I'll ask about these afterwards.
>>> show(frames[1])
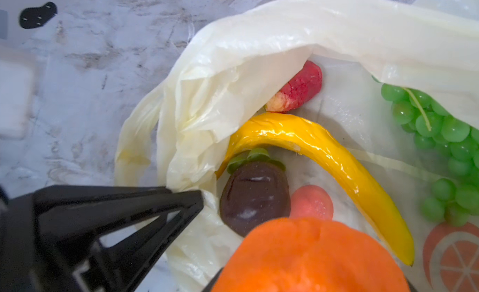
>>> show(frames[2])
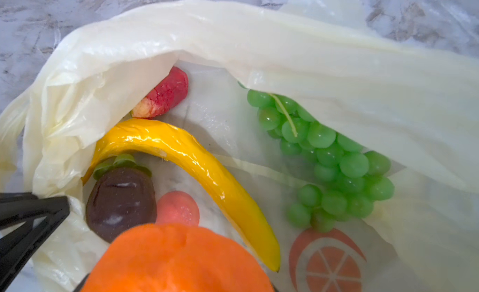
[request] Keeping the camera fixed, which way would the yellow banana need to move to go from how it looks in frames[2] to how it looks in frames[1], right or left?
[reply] Right
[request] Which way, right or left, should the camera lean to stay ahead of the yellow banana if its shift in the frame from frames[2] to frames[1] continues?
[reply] Right
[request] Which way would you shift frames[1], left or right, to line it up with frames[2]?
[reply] Left
